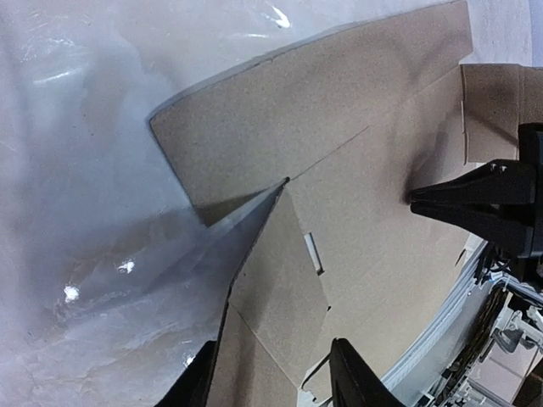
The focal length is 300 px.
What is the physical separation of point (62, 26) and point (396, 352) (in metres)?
0.381

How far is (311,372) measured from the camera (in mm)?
191

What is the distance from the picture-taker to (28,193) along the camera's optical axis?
70mm

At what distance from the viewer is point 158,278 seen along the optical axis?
106 mm

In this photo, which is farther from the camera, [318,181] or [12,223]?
[318,181]

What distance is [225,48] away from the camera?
91 mm

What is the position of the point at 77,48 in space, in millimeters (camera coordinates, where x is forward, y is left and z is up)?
(66, 56, 45)

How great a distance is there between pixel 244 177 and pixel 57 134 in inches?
2.70

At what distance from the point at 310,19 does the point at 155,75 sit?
66mm

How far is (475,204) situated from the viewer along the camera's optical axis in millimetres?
147

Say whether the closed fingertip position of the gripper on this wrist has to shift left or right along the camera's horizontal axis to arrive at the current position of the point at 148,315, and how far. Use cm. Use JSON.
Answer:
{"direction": "left", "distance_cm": 5.1}

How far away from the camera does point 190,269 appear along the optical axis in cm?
11.3

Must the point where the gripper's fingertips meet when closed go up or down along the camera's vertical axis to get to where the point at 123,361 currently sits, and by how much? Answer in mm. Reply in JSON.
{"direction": "down", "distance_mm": 18}

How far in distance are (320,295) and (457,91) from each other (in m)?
0.182

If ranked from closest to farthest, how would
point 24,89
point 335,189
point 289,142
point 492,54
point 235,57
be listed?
point 24,89 < point 235,57 < point 289,142 < point 335,189 < point 492,54

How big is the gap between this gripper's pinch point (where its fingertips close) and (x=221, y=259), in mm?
44

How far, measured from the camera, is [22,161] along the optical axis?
0.219 feet

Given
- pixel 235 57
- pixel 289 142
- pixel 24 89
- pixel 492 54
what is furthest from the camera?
pixel 492 54

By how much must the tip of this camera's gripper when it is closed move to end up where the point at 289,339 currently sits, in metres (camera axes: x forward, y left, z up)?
(0.038, -0.007, -0.014)

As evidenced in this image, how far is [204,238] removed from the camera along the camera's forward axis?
0.112 m

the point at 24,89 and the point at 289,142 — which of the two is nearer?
the point at 24,89

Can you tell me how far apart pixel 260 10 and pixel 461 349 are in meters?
1.011

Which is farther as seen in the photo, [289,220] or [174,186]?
[289,220]

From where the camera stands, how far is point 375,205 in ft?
0.544

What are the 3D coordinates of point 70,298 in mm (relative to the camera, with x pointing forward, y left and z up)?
(87, 72, -34)

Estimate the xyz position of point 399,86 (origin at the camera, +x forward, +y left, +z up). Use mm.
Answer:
(147, -70, 65)
